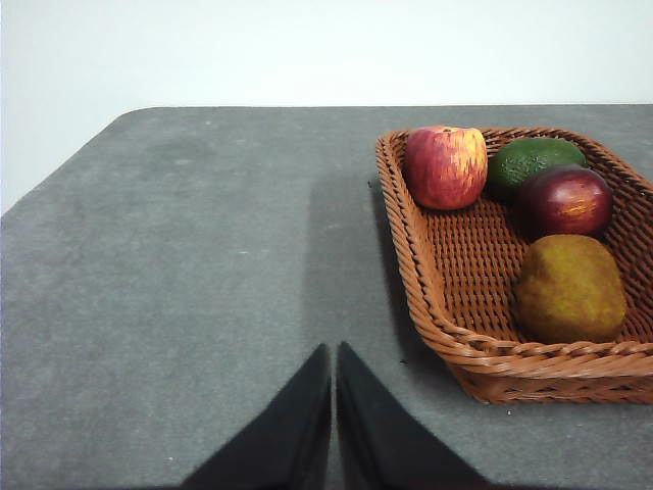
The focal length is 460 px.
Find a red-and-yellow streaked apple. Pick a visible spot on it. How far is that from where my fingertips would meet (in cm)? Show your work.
Where the fingertips would meet: at (338, 357), depth ≈ 12.3 cm
Red-and-yellow streaked apple: at (445, 162), depth ≈ 36.8 cm
Ahead = object depth − fingertip depth = 36.8 − 12.3 = 24.5 cm
Right of the fingertips ≈ 8.7 cm
Down from the fingertips ≈ -9.5 cm
Straight-line distance = √(ahead² + right² + down²) = √(24.5² + 8.7² + (-9.5)²) = 27.7 cm
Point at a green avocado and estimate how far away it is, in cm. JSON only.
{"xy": [522, 157], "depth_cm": 38.8}
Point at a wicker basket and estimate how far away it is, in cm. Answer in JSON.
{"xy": [459, 257], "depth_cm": 34.8}
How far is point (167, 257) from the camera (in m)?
0.365
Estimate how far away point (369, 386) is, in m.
0.096
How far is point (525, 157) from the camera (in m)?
0.386
